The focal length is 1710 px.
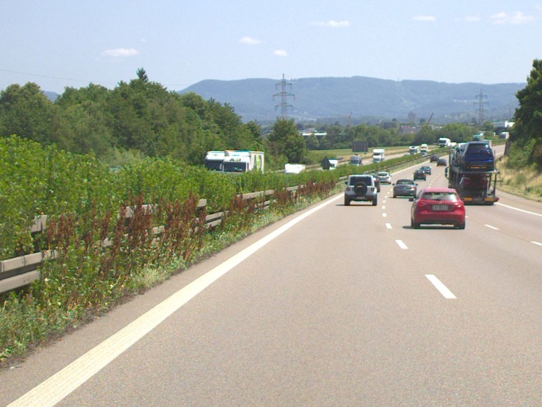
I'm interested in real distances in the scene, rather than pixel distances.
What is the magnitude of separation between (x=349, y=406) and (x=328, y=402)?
364 millimetres

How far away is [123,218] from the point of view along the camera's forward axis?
937 inches

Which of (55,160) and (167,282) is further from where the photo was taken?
(167,282)

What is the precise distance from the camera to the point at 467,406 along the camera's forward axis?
464 inches

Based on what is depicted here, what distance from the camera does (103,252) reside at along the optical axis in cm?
1934

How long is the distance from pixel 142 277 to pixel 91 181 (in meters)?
1.67

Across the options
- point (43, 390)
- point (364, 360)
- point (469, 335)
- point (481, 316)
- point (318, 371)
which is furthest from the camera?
point (481, 316)

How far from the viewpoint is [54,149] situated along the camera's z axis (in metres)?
20.6

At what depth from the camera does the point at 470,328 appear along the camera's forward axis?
1823cm

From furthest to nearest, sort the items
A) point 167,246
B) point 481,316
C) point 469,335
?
point 167,246 → point 481,316 → point 469,335

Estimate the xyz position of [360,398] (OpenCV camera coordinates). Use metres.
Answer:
(0.64, 1.38, 12.18)

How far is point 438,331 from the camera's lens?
1771 centimetres

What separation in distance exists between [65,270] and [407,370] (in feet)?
18.5

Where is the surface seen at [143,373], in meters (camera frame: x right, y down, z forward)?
(-1.01, 1.35, 13.68)

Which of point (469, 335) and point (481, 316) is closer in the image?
point (469, 335)

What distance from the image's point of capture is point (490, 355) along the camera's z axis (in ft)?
50.7

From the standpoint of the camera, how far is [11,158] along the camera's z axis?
17.3 meters

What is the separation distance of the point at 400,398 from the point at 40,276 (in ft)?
23.2

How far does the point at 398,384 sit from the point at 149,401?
2126 mm

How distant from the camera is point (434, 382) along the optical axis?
43.6 ft

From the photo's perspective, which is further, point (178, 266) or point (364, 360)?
point (178, 266)

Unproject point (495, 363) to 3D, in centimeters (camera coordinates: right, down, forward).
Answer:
(193, 137, 1461)

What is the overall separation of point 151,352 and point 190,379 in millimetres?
2140
